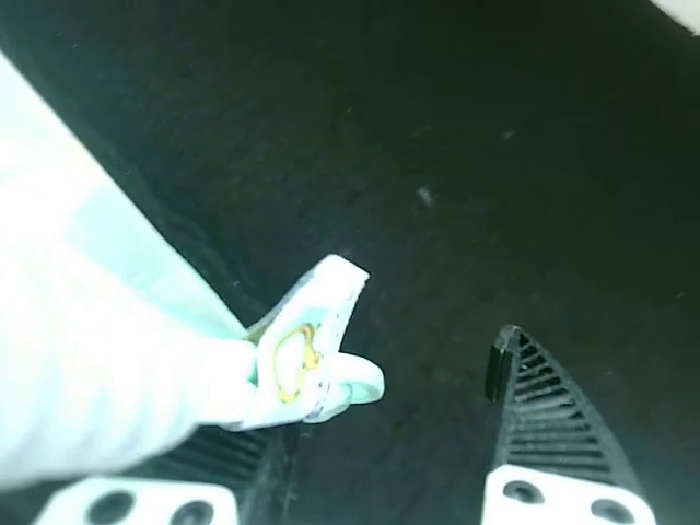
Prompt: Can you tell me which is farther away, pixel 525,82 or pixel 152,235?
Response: pixel 525,82

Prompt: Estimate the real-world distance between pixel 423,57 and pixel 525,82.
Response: 6.0 cm

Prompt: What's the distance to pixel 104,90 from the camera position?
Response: 25.1 cm

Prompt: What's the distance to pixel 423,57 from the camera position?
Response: 28.4 cm

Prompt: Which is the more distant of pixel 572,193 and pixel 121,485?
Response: pixel 572,193

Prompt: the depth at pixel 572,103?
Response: 28.4 cm

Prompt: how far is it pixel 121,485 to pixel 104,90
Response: 23.5 cm

